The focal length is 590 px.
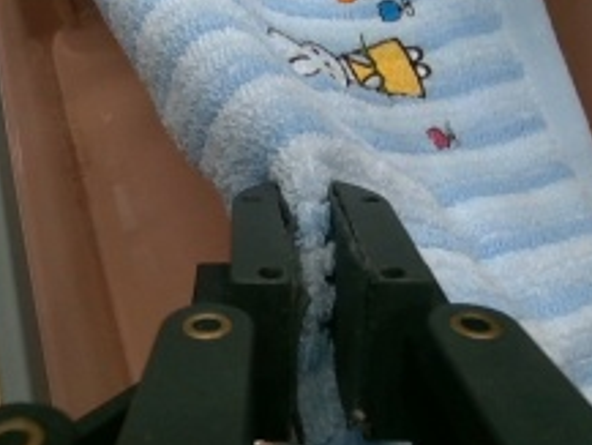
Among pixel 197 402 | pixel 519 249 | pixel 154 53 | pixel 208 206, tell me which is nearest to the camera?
pixel 197 402

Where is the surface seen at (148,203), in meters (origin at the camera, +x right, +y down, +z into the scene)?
(-0.053, -0.007, 0.207)

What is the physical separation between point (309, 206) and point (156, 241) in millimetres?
103

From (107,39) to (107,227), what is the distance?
9.8 centimetres

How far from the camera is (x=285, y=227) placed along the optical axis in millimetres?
93

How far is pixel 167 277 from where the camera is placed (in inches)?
7.54

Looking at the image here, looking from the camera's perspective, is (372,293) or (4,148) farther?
(4,148)

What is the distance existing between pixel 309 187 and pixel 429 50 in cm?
10.1

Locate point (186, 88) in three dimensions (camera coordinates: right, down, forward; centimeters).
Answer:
(-2.5, -3.1, 13.3)

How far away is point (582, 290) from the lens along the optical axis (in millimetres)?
175

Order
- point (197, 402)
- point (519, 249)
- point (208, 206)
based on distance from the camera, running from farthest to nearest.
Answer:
point (208, 206)
point (519, 249)
point (197, 402)

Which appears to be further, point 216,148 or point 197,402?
point 216,148

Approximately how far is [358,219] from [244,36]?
72 millimetres

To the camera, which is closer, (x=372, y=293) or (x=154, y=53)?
(x=372, y=293)

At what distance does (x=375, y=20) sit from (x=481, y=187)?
0.208 feet

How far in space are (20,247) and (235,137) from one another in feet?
0.16

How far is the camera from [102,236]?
0.20 m

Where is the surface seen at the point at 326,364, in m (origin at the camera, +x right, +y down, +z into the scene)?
(0.004, 0.022, 0.095)

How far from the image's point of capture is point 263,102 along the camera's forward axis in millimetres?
125

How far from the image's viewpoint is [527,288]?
0.17 m

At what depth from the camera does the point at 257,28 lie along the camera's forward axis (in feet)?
0.52

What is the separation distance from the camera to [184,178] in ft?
0.70

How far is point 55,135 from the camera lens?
19.4cm
